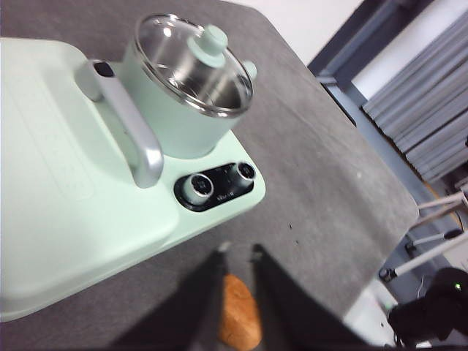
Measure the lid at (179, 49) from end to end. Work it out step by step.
True span ≈ 15.3 cm
Edge pixels: (141, 20), (249, 103)
Span in the image = √((249 − 141)² + (103 − 20)²) = 136 px
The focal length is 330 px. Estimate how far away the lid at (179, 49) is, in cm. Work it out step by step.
Distance from the camera = focal length × true span / span in the image = 330 × 15.3 / 136 = 37.1 cm
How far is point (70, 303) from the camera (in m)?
0.310
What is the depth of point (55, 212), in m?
0.260
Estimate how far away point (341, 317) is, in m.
0.495
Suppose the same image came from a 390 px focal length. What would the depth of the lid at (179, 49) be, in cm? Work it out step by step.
Distance from the camera = focal length × true span / span in the image = 390 × 15.3 / 136 = 43.9 cm
